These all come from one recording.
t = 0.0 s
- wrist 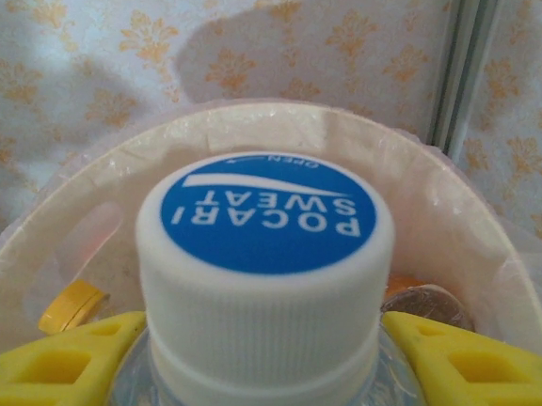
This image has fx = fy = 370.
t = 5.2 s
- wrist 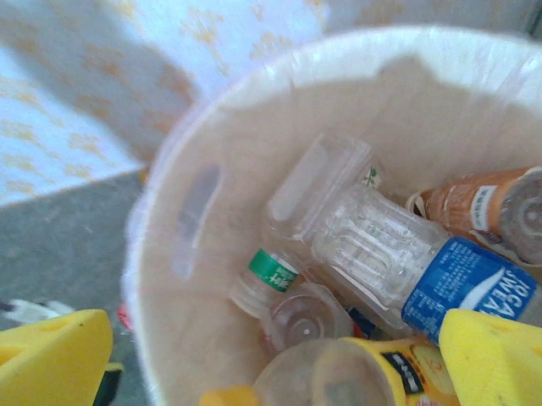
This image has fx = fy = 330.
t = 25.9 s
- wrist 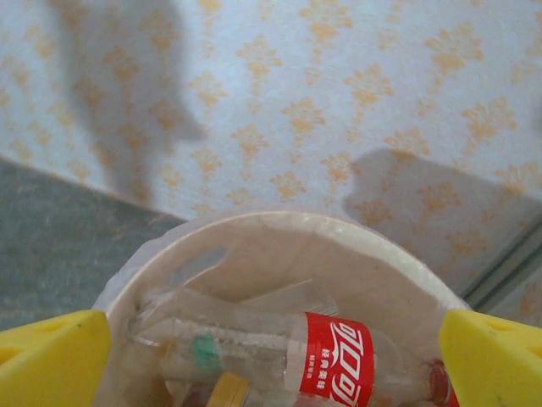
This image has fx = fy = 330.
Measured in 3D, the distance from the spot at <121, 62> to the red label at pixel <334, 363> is 49.4 cm.
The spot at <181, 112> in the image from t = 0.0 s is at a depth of 43.5 cm.
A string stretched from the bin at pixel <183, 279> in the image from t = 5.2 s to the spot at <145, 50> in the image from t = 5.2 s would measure 34.1 cm.
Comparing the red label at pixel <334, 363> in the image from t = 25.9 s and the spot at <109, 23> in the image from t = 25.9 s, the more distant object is the spot at <109, 23> in the image from t = 25.9 s.
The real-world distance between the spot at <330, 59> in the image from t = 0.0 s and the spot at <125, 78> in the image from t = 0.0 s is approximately 23.4 cm.
